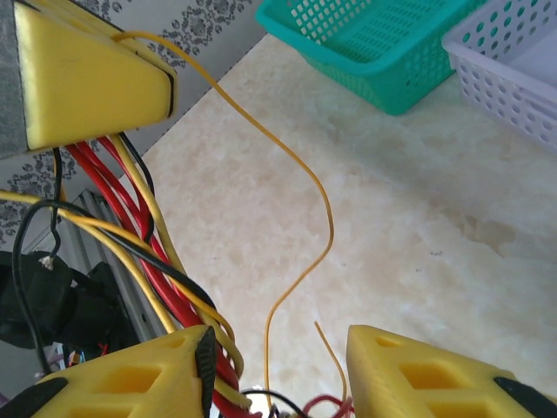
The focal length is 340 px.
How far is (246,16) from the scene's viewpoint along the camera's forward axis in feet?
2.170

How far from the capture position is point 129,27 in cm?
56.1

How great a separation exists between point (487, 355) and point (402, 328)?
0.202 ft

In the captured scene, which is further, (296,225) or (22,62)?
(296,225)

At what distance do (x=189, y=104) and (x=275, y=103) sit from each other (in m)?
0.250

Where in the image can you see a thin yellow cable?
[326,200]

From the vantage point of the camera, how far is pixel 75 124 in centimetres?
9.4

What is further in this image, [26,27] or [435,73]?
[435,73]

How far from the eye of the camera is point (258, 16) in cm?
44.8

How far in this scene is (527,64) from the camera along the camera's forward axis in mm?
345

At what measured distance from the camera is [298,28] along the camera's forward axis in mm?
484

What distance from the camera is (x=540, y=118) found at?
27.0cm

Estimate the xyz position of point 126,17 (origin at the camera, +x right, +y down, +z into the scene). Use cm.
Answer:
(-24.9, -31.8, 55.4)

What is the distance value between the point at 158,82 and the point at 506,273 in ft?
0.934

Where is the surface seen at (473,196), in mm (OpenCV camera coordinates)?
(177, -15, 309)

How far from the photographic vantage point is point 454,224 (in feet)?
0.999

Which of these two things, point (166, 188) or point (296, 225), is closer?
point (296, 225)

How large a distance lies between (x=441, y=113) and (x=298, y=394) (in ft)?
1.040
